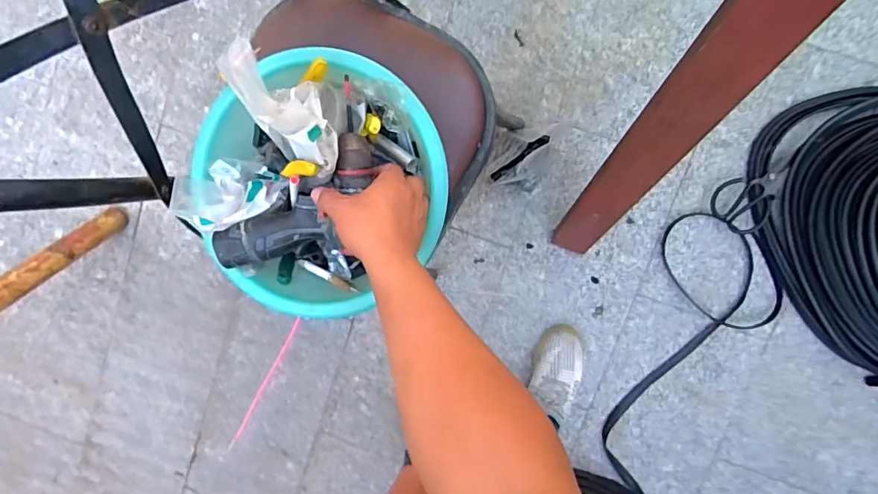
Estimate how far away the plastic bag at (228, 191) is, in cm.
60.4
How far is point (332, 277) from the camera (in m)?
0.648
